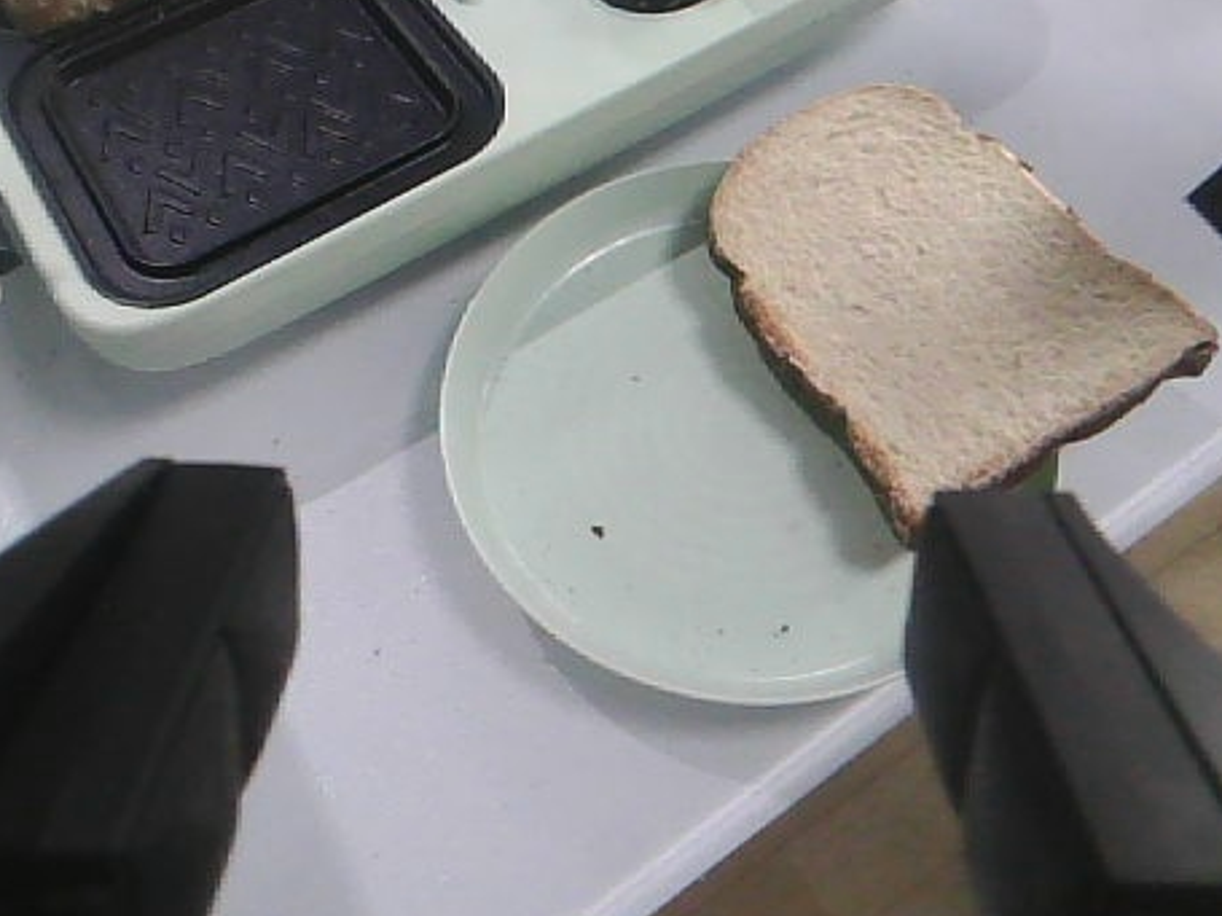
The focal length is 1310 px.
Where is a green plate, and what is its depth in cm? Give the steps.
Location: (648, 492)
Edge pixels: (537, 230), (764, 702)
Size in pixels = √((764 - 537)² + (702 - 230)²) = 524 px
Real size ≈ 16.4 cm
Depth = focal length · real size / size in pixels = 1310 · 16.4 / 524 = 41.0 cm
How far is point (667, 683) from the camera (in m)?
0.36
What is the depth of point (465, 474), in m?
0.39
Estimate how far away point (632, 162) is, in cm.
47.6
